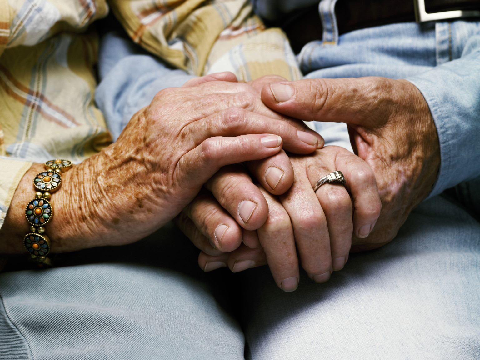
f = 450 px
Input: From the image, estimate how long the silver wedding ring at (331, 179) really is. Reply in plain English.
Output: The estimate for the length of the silver wedding ring at (331, 179) is 2 cm.
Input: What's the camera depth reading for the beaded bracelet at (42, 210)? Reply in plain English.
Output: Measured from the camera, the beaded bracelet at (42, 210) is 29 cm away.
Input: What is the longest dimension of the beaded bracelet at (42, 210)? Reply in plain English.
Output: The estimate for the length of the beaded bracelet at (42, 210) is 7 cm.
